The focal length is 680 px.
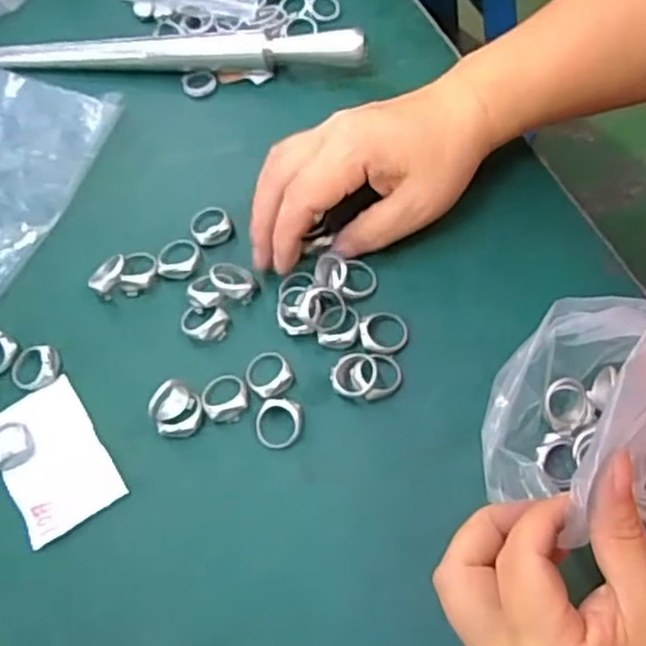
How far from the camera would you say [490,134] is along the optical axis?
35.2cm

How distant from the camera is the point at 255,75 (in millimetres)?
456

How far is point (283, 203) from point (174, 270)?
0.259 feet

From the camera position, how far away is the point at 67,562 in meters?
0.347

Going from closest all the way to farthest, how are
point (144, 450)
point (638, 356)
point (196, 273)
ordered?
point (638, 356)
point (144, 450)
point (196, 273)

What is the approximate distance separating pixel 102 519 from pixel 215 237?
0.161 metres

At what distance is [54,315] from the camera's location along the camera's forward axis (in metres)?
0.407

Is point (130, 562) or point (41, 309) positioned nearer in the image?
point (130, 562)

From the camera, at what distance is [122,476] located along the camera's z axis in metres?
0.358

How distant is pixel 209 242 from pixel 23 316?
10.6 cm

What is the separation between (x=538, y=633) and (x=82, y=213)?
13.66 inches

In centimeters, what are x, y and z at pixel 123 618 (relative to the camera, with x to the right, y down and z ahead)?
(-9.1, 13.9, 32.8)

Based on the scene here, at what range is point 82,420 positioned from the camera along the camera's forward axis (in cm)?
37.7

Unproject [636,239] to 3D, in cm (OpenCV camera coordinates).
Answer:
(56.6, -15.1, 116.6)

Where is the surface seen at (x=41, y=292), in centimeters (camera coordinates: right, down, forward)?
(-15.1, -1.4, 41.4)

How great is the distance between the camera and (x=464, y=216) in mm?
386

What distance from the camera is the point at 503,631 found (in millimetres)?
221

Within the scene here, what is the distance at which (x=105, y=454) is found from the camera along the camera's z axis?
14.37 inches

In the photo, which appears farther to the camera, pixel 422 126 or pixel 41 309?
pixel 41 309

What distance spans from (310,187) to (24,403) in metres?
0.187

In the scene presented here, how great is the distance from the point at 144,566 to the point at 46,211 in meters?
0.219

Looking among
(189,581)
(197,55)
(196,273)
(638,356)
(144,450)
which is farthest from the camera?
(197,55)

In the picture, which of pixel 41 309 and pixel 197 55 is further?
pixel 197 55
